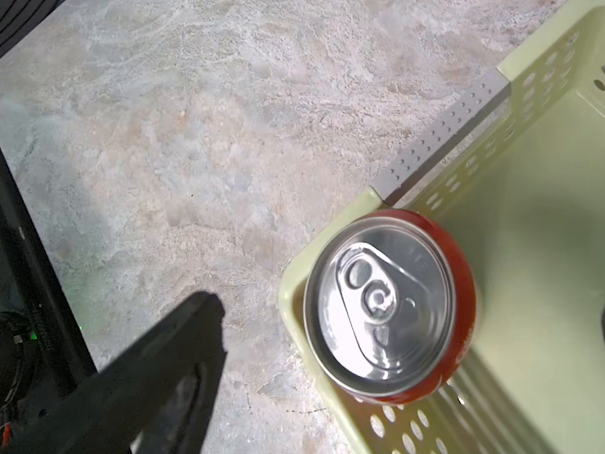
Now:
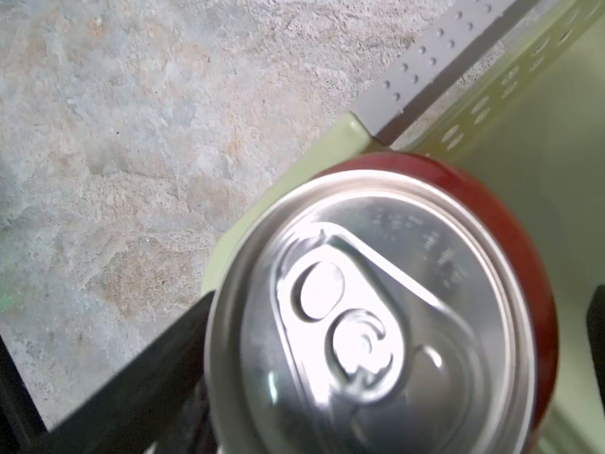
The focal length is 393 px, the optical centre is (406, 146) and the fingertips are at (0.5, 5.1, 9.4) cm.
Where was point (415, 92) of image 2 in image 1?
[409, 174]
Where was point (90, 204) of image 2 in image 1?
[167, 249]
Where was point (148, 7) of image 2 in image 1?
[220, 104]
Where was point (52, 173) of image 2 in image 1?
[139, 225]
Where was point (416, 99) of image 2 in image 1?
[409, 177]
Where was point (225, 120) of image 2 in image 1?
[273, 187]
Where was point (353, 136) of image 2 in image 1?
[372, 200]
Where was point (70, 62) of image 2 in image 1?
[159, 143]
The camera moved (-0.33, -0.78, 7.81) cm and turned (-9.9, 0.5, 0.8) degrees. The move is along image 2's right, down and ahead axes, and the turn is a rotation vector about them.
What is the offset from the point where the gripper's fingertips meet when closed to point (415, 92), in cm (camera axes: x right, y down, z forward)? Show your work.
In image 1: (409, 174)
Lens distortion: small, but non-square pixels can throw off triangulation
Depth ≈ 11.0 cm
Right of the camera = (x - centre x) · depth / focal length = (415 - 406) · 11.0 / 393 = 0.3 cm
Down from the camera = (y - centre y) · depth / focal length = (92 - 146) · 11.0 / 393 = -1.5 cm
From the fingertips = (right, down, depth) - fingertips = (0.3, -1.5, 11.0) - (0.5, 5.1, 9.4) = (-0.2, -6.6, 1.6) cm
Would the fingertips close on that exact spot? no
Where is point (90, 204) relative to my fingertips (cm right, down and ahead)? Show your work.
In image 1: (167, 249)
Lens distortion: small
Without the rotation = (167, 249) rotated by (9.9, -0.5, -0.8) degrees = (171, 182)
Parallax in x = 171 - 90 = 81 px
Pixels from centre = 171 - 406 = -235 px
Depth = (focal length · move right - pixels from centre · move ahead) / parallax = (393 · (-0.33) - (-235) · 7.81) / 81 = (-129.69 - (-1835.35)) / 81 = 1705.66 / 81 = 21.1 cm
Right of the camera ≈ -17.1 cm
Down from the camera ≈ 2.9 cm
From the fingertips = (right, down, depth) - fingertips = (-17.1, 2.9, 21.1) - (0.5, 5.1, 9.4) = (-17.6, -2.2, 11.7) cm
Would the fingertips close on that exact spot? no
